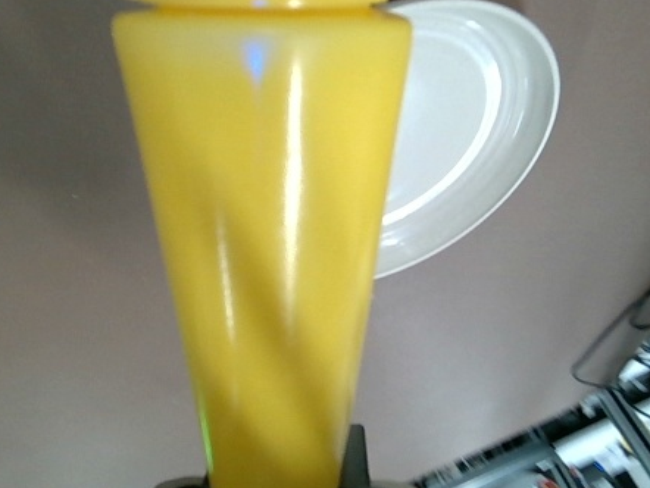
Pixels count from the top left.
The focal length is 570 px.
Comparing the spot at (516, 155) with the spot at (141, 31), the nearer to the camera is the spot at (141, 31).
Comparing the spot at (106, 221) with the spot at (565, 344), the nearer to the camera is the spot at (106, 221).
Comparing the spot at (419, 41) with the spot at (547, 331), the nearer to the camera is the spot at (419, 41).
